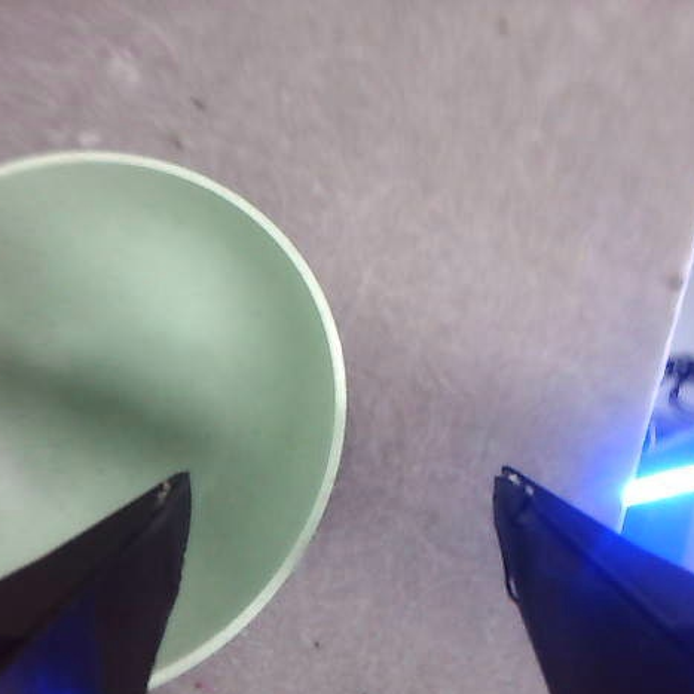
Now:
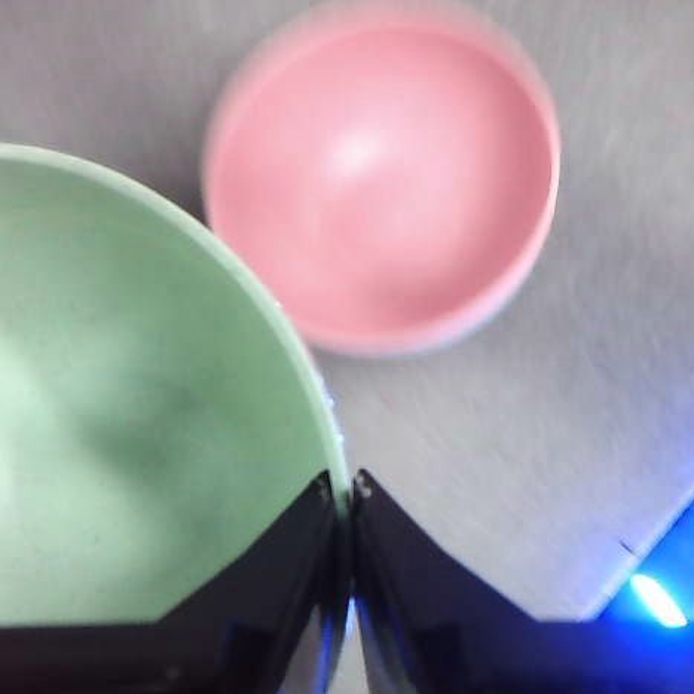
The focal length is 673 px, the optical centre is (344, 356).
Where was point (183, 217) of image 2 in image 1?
moved
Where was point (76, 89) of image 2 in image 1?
out of view
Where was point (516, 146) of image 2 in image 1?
[264, 322]
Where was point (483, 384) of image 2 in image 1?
[312, 612]
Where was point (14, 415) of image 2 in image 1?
out of view
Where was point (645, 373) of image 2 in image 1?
[488, 535]
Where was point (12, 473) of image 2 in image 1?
out of view
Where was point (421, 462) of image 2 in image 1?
out of view
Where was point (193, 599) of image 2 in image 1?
on the gripper
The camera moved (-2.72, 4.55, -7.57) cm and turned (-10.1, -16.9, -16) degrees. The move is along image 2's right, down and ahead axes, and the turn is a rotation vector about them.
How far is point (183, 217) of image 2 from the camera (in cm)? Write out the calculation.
In image 1: it moved, so can't triangulate
Estimated depth ≈ 14.3 cm
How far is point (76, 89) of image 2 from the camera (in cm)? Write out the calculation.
In image 1: out of view, so can't triangulate
Estimated depth ≈ 43.8 cm
